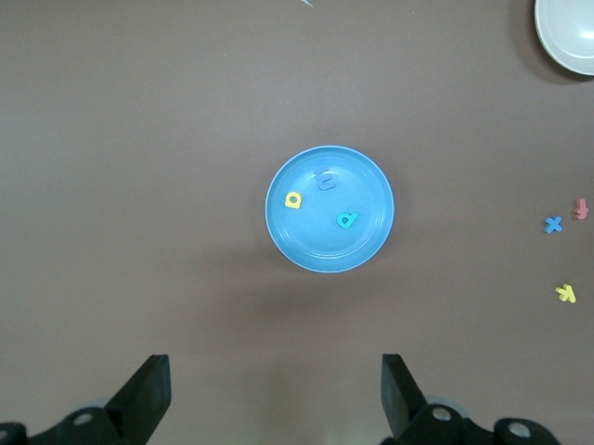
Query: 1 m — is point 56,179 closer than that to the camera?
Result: yes
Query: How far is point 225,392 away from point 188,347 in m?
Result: approximately 0.105 m
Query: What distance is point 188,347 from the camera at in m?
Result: approximately 0.619 m
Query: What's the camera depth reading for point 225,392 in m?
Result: approximately 0.634 m
